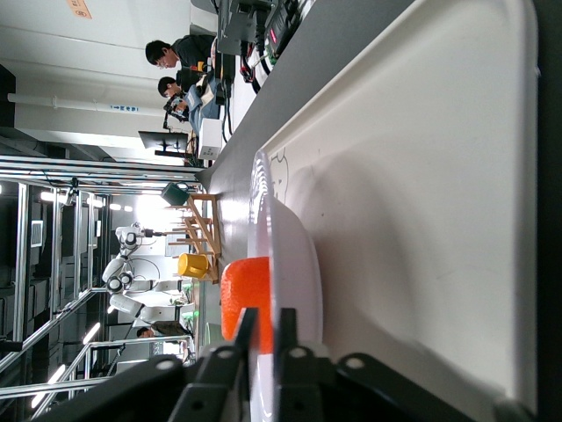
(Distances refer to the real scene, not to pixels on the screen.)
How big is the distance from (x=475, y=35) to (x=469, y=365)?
112 millimetres

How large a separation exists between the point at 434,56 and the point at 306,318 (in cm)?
12.8

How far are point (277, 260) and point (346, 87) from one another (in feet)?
0.375

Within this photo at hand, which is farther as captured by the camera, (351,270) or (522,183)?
(351,270)

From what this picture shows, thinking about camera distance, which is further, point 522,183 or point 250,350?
point 250,350

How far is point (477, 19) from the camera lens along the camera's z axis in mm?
115

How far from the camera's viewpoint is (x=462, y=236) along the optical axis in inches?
4.65

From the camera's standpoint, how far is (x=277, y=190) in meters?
0.361

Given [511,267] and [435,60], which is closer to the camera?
[511,267]

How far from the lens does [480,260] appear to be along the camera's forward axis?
110 millimetres

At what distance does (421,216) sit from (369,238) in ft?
0.137

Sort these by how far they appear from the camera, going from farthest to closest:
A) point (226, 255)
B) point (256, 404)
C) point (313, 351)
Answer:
point (226, 255)
point (256, 404)
point (313, 351)

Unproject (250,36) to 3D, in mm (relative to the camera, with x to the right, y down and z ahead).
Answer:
(-48, -257, 494)

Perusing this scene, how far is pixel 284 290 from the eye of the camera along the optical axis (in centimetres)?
16.6

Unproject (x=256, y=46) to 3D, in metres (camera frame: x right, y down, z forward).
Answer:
(-0.035, -0.218, 0.444)

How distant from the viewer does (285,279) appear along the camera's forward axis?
170 mm

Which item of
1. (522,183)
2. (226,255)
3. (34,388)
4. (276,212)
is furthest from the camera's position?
(34,388)

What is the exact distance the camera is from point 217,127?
3.650ft

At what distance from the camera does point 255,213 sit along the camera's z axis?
294mm

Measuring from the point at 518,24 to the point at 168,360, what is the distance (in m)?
0.152

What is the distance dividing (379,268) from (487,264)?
63 millimetres

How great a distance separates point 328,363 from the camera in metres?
0.119

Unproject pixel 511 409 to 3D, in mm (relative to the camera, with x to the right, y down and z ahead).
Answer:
(66, 57, 98)
